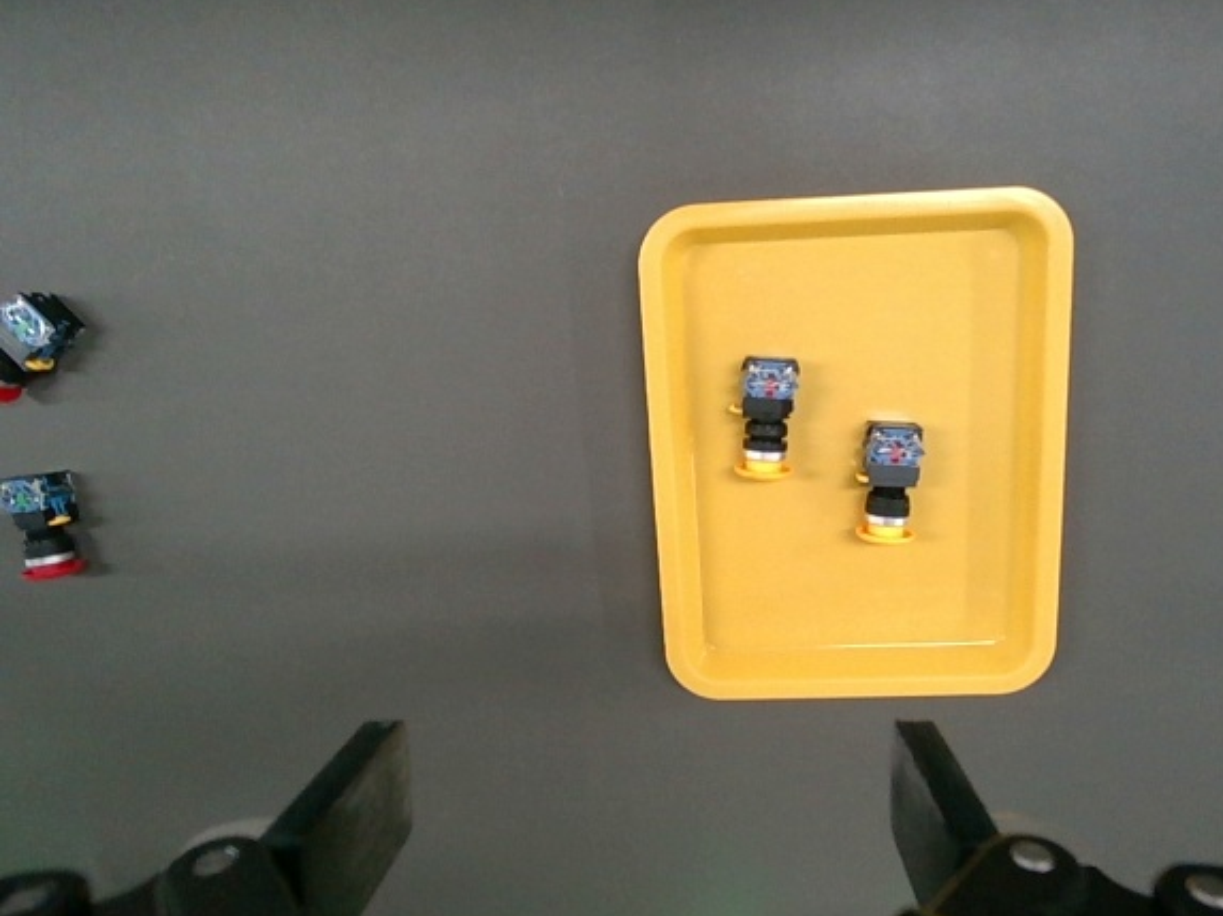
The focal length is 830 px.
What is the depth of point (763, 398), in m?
0.525
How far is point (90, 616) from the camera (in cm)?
63.5
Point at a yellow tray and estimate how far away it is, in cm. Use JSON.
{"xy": [923, 306], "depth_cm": 53.5}
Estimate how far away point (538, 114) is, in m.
0.527
